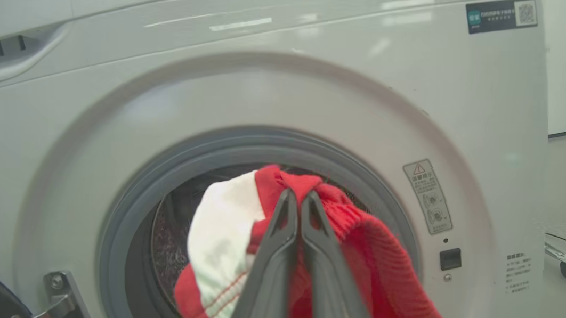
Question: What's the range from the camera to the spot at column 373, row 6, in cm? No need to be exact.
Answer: 20 cm

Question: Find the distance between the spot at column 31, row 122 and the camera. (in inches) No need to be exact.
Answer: 9 in

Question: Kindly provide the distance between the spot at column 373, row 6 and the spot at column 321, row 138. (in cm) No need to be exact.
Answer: 11 cm

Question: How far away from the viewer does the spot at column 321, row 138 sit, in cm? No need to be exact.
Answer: 24 cm

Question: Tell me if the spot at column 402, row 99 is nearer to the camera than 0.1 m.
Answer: no

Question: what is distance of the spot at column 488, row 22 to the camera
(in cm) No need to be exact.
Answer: 21 cm

